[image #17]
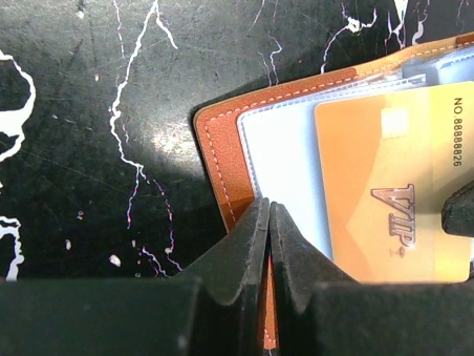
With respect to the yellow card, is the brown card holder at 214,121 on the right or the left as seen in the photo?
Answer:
Left.
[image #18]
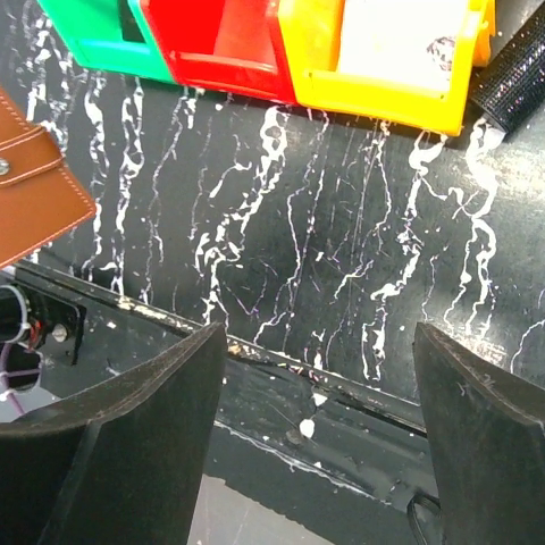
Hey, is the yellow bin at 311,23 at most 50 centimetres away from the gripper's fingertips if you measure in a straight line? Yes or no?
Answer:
Yes.
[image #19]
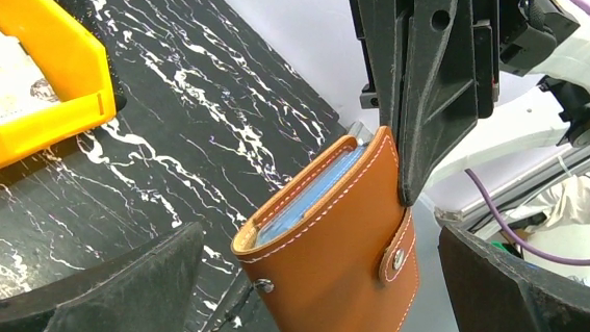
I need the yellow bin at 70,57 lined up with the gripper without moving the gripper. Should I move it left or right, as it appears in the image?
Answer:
Right.
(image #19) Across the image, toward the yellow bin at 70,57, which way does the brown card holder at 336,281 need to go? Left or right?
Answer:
Left.
